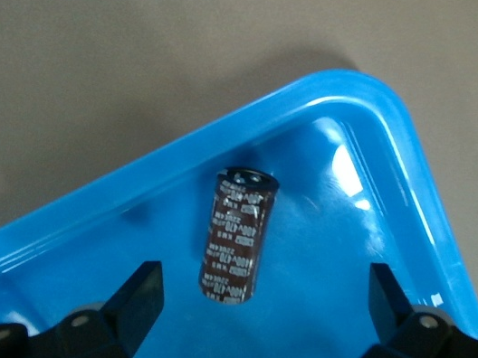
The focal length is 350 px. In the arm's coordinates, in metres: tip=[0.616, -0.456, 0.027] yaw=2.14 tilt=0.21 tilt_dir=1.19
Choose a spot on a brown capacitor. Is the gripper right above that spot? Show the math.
Brown capacitor: pixel (234, 237)
Where the gripper would land: (262, 248)
Gap right in the image ≈ -0.013 m
Gap up in the image ≈ 0.023 m
Image right, in the arm's axes = (cos(yaw), sin(yaw)) = (cos(2.14), sin(2.14)) = (-0.539, 0.842)
Image up, in the arm's axes = (-sin(yaw), cos(yaw)) = (-0.842, -0.539)
Move = gap right * image right + gap up * image up = -0.013 * (-0.539, 0.842) + 0.023 * (-0.842, -0.539) = (-0.012, -0.023) m
Goal = tip + move = (0.616, -0.456) + (-0.012, -0.023) = (0.604, -0.479) m
Distance to move = sqrt((-0.012)^2 + (-0.023)^2) = 0.026 m
Lined up (within 0.02 m)? 0.026 >= 0.02, so no
